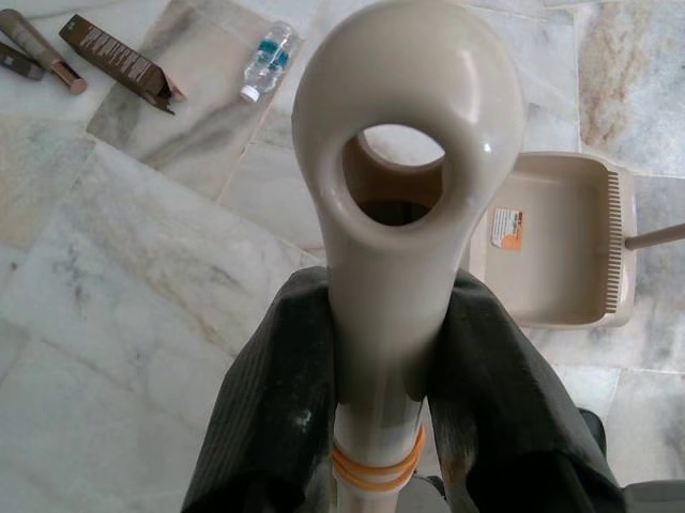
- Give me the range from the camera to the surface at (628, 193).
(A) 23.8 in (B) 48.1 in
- A
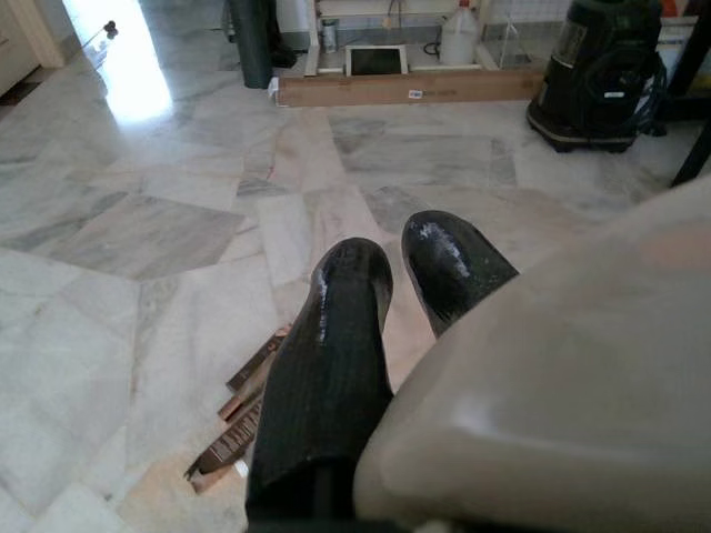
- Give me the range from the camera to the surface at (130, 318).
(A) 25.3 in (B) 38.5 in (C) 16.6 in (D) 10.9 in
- B
